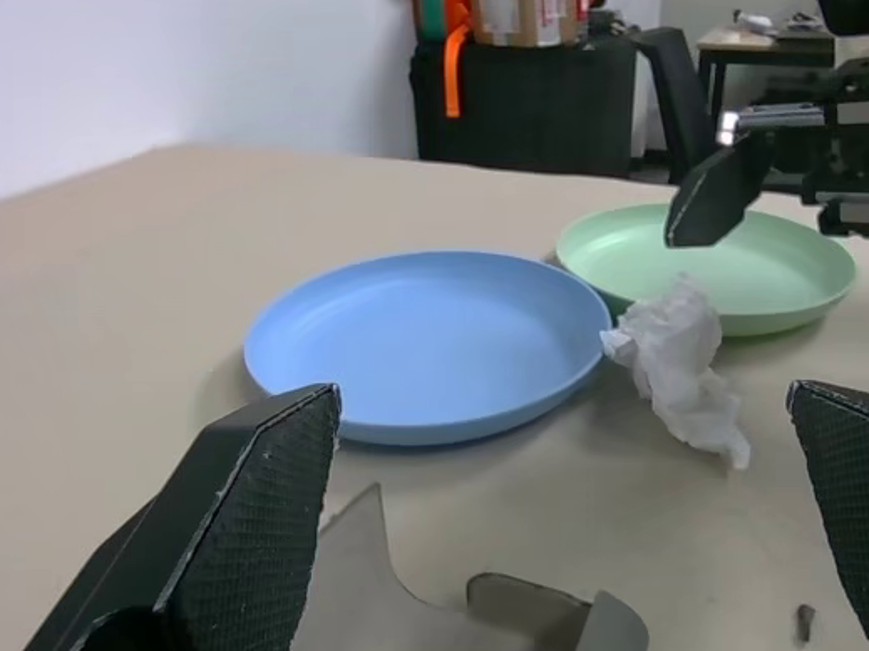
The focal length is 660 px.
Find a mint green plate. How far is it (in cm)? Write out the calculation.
Pixel: (772, 276)
Edges: (560, 260), (852, 281)
Size in pixels = sqrt((852 - 560)**2 + (281 - 260)**2) = 293 px
True size ~ 18.7 cm
Depth = focal length * true size / size in pixels = 660 * 18.7 / 293 = 42.1 cm
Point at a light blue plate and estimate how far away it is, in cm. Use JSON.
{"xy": [446, 348], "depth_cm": 36.5}
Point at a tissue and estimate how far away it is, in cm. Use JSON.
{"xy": [665, 340], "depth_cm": 29.3}
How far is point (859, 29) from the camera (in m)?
0.228
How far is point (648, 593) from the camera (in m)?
0.227
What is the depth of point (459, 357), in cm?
35.8
